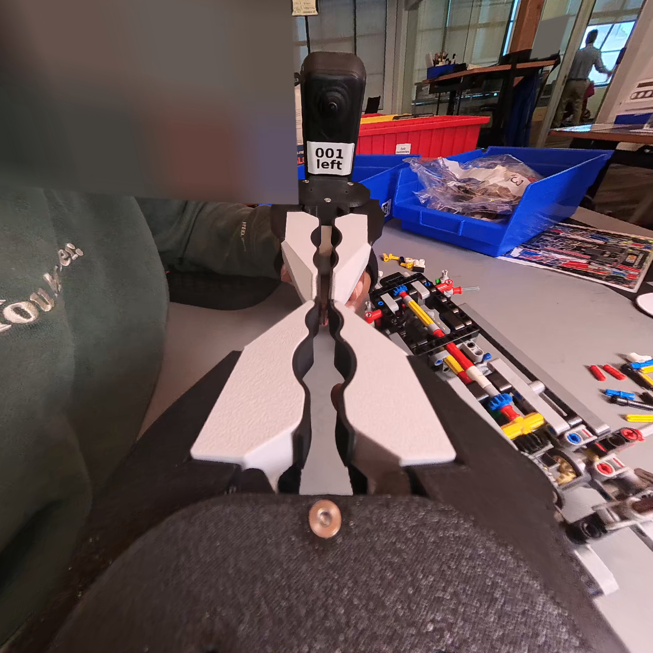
(1) From the camera, how far is the spot at pixel (104, 429) in centimetres? Just the number.
Solution: 20.7
(2) Can you tell how far the spot at pixel (365, 484) is from the camera in centimetres? Just the number.
Solution: 17.8
(3) How far from the camera would you say the spot at pixel (132, 299) is in centimetres? Just the number.
Solution: 26.2
(4) I'm wondering how far the spot at pixel (402, 406) is from the spot at pixel (104, 429). I need it in centimetres. Just the number.
Solution: 23.6
(5) What depth does the camera see the spot at pixel (475, 139) at in centimetres? Just the number.
Solution: 74.1
(6) From the viewpoint of this shot, is the spot at pixel (402, 406) under 10 cm away? Yes or no?
Solution: yes
